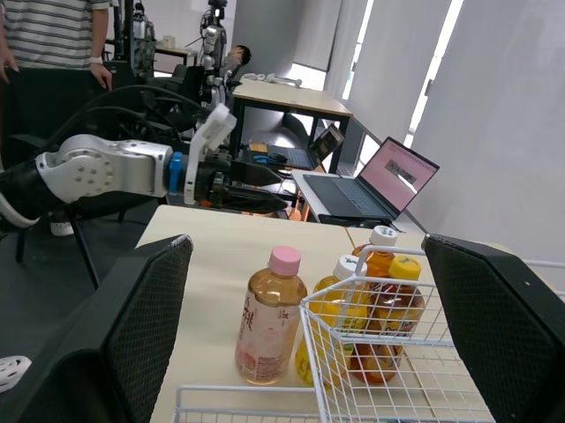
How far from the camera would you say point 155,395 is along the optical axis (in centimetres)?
7.5

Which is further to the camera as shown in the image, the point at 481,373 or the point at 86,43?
the point at 86,43

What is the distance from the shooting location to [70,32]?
1400mm

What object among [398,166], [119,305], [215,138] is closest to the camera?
[119,305]

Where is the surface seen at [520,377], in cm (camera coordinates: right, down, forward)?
(4.5, 3.1, 6.4)

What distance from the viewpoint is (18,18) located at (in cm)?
131.9

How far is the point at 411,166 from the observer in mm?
1166

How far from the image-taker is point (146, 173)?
382mm

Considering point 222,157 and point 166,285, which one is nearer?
point 166,285

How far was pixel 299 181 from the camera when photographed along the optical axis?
126.3 cm

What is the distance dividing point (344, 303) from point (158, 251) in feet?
0.67

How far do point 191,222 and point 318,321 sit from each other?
464 millimetres

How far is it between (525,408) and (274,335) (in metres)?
0.31

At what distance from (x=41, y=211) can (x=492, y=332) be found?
425 millimetres

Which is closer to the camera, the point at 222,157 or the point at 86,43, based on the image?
the point at 222,157

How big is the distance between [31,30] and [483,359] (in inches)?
71.31

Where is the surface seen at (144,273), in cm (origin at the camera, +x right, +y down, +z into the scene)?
(-2.9, 1.2, 7.0)

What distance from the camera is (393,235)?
16.43 inches

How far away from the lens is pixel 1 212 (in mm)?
346

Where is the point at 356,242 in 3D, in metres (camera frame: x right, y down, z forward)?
(0.147, 0.056, 0.704)

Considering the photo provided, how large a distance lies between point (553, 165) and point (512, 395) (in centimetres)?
96.1

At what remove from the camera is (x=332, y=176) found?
4.493ft

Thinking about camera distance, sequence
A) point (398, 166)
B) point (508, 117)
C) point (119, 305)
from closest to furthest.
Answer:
1. point (119, 305)
2. point (508, 117)
3. point (398, 166)
